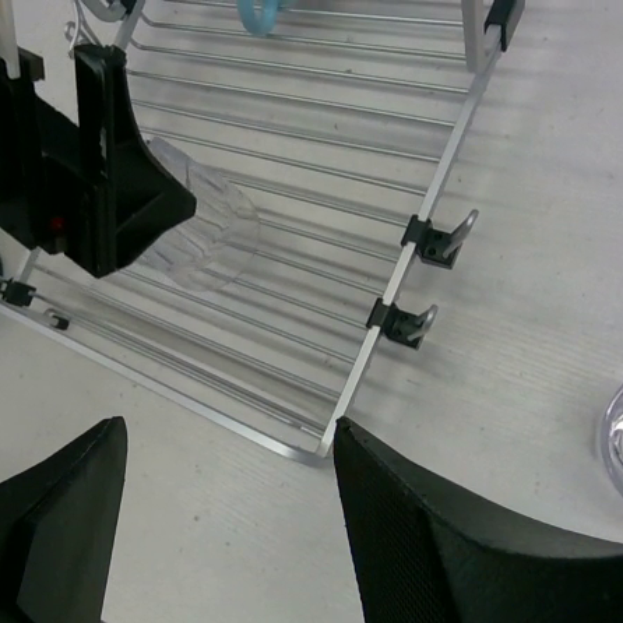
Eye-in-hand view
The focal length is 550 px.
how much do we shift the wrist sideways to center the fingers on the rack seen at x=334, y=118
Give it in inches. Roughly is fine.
right 3
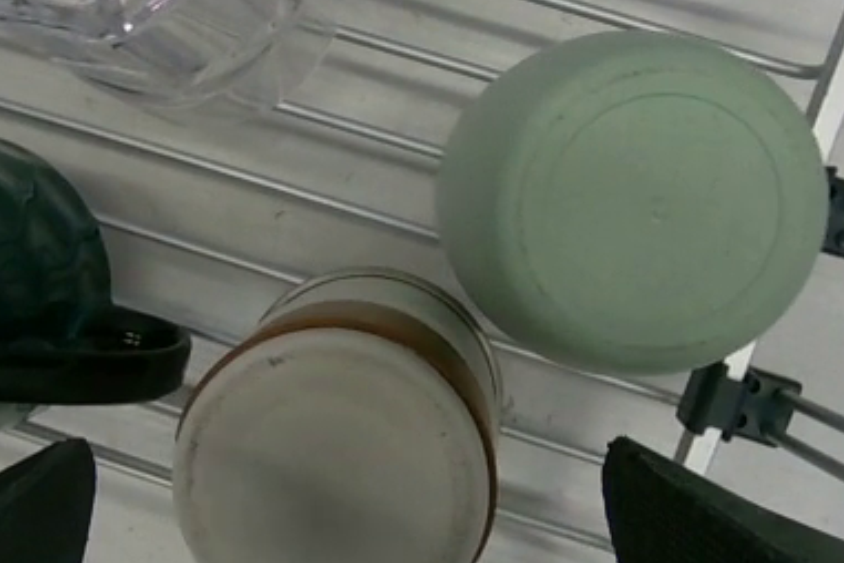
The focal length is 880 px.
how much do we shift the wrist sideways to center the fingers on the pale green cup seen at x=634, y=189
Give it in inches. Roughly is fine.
right 2
